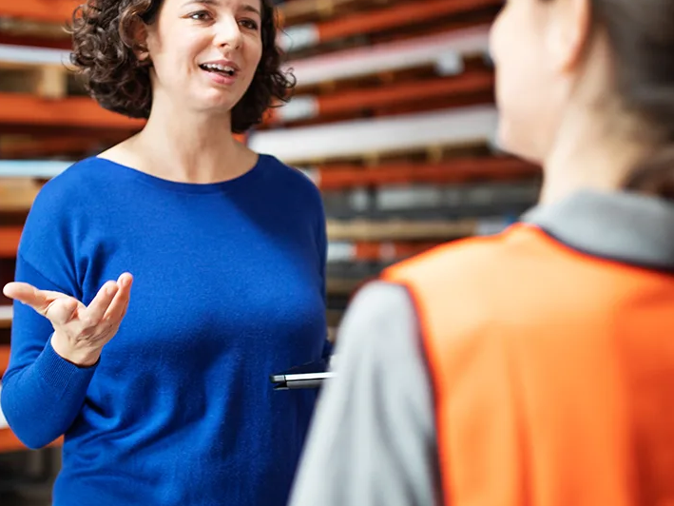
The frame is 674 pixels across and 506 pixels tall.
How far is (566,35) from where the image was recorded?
0.95 meters

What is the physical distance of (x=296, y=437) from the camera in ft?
6.93

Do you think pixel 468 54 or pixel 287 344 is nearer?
pixel 287 344

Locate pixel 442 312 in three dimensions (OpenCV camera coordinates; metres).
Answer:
(0.08, 0.05, 0.86)

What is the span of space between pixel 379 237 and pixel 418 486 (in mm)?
6032

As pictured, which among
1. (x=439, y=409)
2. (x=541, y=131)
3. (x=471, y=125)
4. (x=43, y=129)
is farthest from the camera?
(x=471, y=125)

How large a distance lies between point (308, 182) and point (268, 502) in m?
0.69

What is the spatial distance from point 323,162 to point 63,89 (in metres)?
3.87

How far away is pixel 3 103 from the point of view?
369cm

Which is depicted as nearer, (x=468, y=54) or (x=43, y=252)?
(x=43, y=252)

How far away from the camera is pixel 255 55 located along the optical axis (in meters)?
2.14

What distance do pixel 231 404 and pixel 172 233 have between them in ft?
1.12

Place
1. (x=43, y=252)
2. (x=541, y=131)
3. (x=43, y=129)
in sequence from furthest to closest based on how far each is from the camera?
(x=43, y=129) → (x=43, y=252) → (x=541, y=131)

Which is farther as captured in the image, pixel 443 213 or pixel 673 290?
pixel 443 213

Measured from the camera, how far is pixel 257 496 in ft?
6.57

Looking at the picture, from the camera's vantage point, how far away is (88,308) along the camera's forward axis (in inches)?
67.3

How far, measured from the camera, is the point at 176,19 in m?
2.10

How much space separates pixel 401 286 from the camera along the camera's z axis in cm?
88

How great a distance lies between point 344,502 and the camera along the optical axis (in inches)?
34.7

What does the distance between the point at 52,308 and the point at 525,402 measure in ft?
3.42

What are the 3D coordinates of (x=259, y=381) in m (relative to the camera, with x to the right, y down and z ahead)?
(-0.15, 0.24, 2.03)

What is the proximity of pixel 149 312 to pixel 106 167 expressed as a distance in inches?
12.0

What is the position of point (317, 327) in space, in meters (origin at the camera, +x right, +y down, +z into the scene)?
(-0.04, 0.15, 2.15)
